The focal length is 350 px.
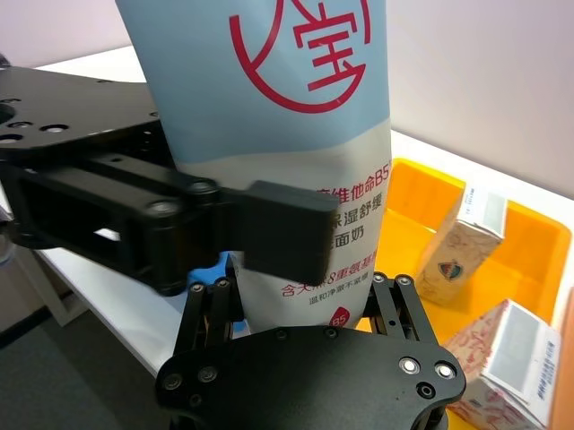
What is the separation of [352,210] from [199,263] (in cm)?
4.7

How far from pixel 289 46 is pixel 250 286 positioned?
7.9 centimetres

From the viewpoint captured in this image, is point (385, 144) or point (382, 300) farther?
point (382, 300)

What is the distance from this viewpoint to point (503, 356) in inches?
6.94

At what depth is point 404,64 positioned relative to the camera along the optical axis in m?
0.510

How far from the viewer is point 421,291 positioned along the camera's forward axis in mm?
314

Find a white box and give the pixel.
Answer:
[512, 358]

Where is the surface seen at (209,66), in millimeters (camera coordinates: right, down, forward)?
(-18, -33, 79)

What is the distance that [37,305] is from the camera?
96.0 cm

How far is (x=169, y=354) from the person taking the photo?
0.286 m

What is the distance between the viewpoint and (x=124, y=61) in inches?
28.01

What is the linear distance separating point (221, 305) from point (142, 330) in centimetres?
19.7

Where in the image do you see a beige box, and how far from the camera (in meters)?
(457,251), 0.272 meters

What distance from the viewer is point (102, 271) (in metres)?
0.339

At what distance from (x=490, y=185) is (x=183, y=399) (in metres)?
0.477

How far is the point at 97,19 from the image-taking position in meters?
0.709

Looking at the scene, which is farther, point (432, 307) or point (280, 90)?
point (432, 307)

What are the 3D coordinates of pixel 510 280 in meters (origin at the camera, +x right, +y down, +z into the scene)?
(0.217, 0.066, 0.341)

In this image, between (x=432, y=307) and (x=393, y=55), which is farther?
(x=393, y=55)
